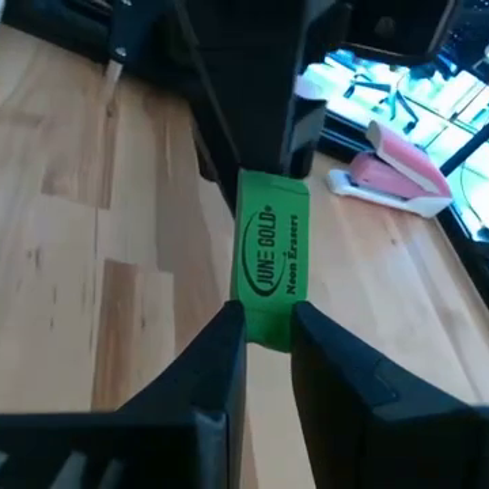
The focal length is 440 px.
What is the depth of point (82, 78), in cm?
37.0
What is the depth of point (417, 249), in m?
0.477
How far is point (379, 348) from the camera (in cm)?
34.0
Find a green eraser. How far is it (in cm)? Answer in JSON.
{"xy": [270, 246], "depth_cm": 11.9}
